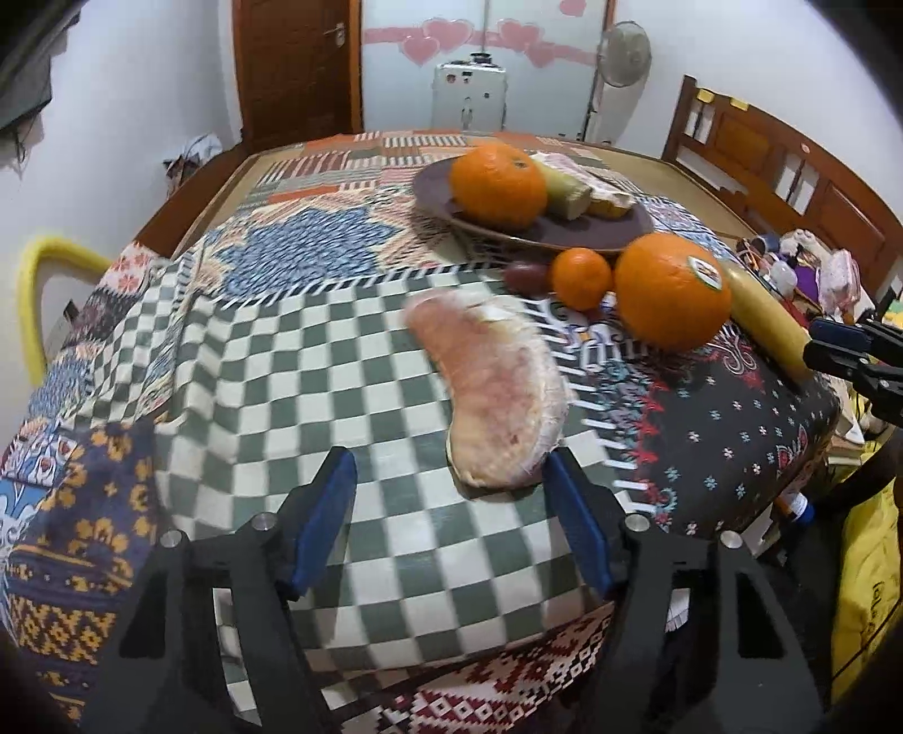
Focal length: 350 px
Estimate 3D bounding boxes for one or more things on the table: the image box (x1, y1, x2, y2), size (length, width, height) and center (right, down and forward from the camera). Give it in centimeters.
1. pink pomelo segment: [405, 289, 567, 489]; [9.5, 4.2, 2.8]; [1.2, 0.1, 13.7] cm

